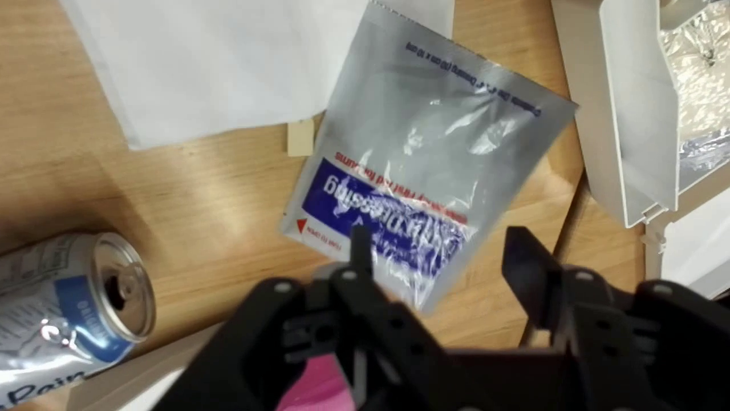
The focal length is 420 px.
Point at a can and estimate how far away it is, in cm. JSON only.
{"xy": [51, 314], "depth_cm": 17.1}
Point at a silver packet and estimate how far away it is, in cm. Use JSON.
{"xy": [422, 142], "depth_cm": 24.2}
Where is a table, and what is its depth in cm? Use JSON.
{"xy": [177, 194], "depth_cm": 22.1}
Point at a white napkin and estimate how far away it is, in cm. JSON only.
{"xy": [211, 63], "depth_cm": 18.7}
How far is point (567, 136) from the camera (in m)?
0.301
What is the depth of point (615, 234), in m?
0.409
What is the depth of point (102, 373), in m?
0.269
